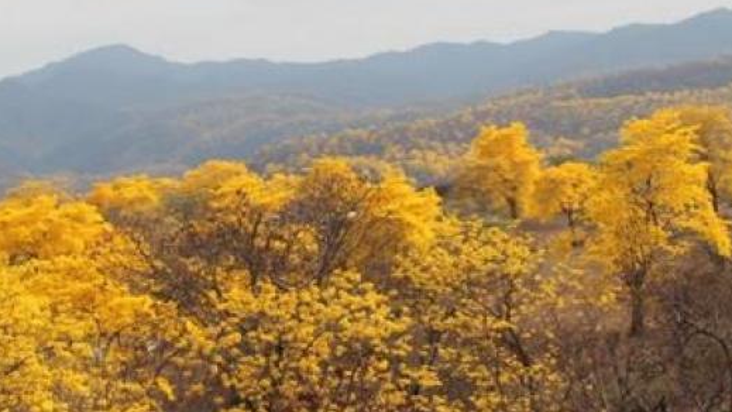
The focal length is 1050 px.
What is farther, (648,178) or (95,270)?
(648,178)

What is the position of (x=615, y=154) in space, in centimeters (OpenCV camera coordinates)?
(1141, -246, 5185)

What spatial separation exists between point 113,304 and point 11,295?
32.3ft

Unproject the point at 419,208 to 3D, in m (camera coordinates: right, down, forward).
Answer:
(2.42, 0.08, 51.96)

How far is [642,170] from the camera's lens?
50.8 m

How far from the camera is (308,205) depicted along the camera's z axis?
114 ft

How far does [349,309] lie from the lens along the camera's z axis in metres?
21.9

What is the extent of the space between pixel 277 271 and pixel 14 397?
15258mm

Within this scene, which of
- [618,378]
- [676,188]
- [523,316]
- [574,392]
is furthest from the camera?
[676,188]

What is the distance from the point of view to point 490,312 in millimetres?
28033

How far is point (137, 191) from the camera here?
77237 mm

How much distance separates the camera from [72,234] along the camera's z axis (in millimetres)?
40681

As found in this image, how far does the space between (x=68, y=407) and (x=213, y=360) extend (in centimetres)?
615

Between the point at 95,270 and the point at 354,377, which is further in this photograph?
the point at 95,270

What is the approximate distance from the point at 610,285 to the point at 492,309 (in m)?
21.8

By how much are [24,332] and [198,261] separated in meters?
14.9

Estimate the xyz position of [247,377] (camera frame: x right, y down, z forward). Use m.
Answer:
(-2.45, 3.51, 21.44)

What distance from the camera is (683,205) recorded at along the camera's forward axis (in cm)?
5105

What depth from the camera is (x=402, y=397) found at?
20184 millimetres

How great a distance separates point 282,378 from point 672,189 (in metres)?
33.1

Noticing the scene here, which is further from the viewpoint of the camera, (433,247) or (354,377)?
(433,247)

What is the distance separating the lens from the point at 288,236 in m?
31.7

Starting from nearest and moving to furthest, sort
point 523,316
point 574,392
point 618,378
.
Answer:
point 618,378, point 574,392, point 523,316
